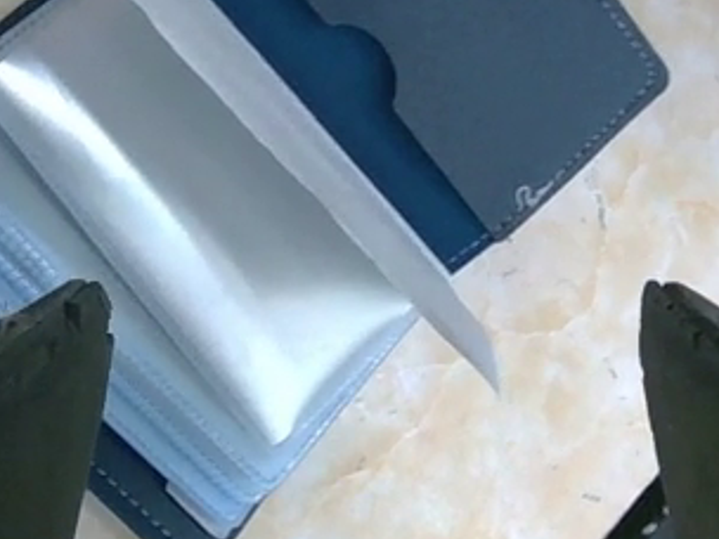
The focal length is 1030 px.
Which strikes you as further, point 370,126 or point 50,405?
point 370,126

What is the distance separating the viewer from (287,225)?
18.9cm

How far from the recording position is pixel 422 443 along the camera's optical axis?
0.239 m

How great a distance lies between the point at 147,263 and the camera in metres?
0.182

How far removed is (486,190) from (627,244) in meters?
0.063

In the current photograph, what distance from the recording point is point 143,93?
0.177 metres

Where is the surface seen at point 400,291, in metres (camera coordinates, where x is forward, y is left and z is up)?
(0.200, -0.008, -0.004)

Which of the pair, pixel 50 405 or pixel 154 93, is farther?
pixel 154 93

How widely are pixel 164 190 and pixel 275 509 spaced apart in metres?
0.078

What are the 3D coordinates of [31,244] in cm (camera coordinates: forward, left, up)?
(18.6, 5.9, 0.5)

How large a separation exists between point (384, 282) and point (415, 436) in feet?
0.178

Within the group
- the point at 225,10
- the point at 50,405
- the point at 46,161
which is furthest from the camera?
the point at 225,10

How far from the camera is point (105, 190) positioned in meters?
0.178

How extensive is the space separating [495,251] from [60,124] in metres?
0.115

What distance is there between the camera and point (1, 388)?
0.358 feet

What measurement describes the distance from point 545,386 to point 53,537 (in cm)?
15.3

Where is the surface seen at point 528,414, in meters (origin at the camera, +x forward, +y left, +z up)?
(0.254, -0.041, -0.035)

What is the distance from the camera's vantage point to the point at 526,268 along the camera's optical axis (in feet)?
0.833

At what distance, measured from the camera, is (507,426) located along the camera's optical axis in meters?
0.251

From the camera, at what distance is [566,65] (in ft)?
0.742

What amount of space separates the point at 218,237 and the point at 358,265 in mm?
27

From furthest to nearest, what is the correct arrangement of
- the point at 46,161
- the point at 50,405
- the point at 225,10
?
the point at 225,10 > the point at 46,161 > the point at 50,405
